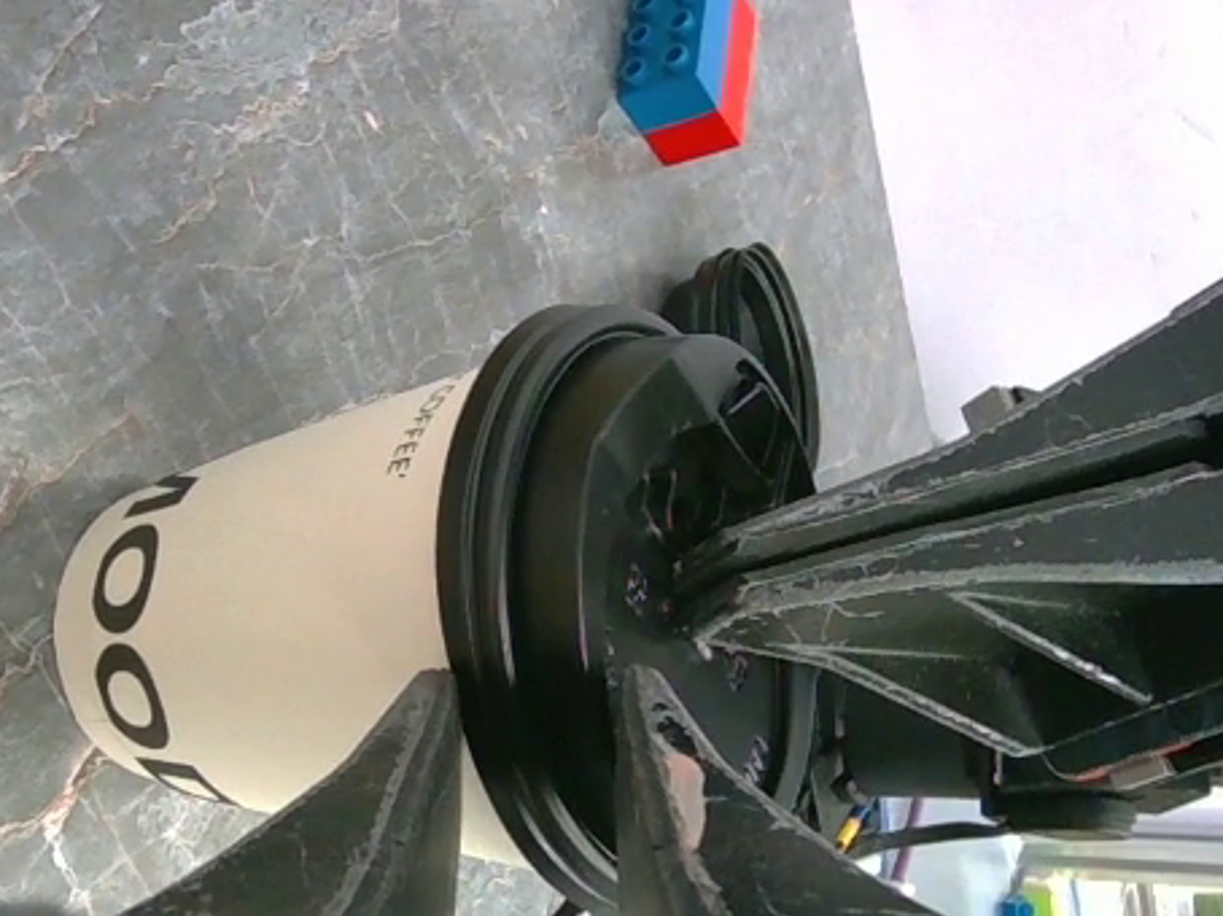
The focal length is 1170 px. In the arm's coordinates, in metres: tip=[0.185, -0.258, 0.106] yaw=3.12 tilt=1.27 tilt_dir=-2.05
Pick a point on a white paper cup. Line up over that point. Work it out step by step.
White paper cup: at (246, 615)
Spot straight below the gripper: (274, 705)
Error right in the image ≈ -0.005 m
Error up in the image ≈ 0.013 m
Image right, in the arm's axes = (cos(yaw), sin(yaw)) = (cos(3.12), sin(3.12)) = (-1.000, 0.022)
Image up, in the arm's axes = (-sin(yaw), cos(yaw)) = (-0.022, -1.000)
Move = error right × image right + error up × image up = -0.005 × (-1.000, 0.022) + 0.013 × (-0.022, -1.000) = (0.005, -0.013) m
Goal = tip + move = (0.185, -0.258) + (0.005, -0.013) = (0.190, -0.271) m
Distance to move = √(0.005² + (-0.013)²) = 0.014 m
Lined up before moving (within 0.02 m)? 0.014 < 0.02, so yes
